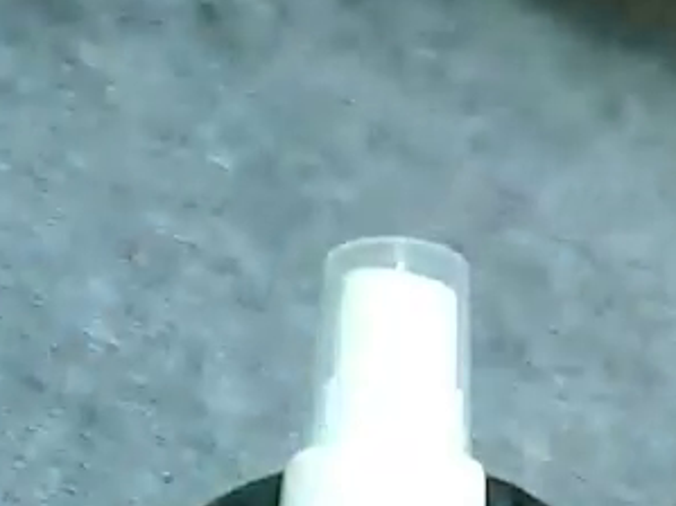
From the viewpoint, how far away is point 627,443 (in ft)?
0.69

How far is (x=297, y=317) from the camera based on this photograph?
8.21 inches

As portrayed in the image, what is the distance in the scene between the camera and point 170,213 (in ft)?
0.68

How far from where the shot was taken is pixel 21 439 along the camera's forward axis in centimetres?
21.8

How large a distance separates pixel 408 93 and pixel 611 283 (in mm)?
56

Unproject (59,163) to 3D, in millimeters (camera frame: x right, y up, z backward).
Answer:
(-54, 17, -206)

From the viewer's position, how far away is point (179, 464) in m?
0.22

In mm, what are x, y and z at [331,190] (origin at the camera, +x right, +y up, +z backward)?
(-1, 12, -204)

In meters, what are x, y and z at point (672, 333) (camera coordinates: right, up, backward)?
(0.069, -0.016, -0.204)

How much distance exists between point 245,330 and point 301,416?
0.02 metres

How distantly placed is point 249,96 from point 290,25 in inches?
0.61

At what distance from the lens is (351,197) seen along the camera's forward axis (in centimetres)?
20.4

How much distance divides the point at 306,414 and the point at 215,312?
28mm

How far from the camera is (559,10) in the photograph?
195 millimetres

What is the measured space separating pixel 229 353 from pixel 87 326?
29mm

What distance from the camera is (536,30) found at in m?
0.20

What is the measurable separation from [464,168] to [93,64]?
0.07m

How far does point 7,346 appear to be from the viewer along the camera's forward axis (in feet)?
0.70
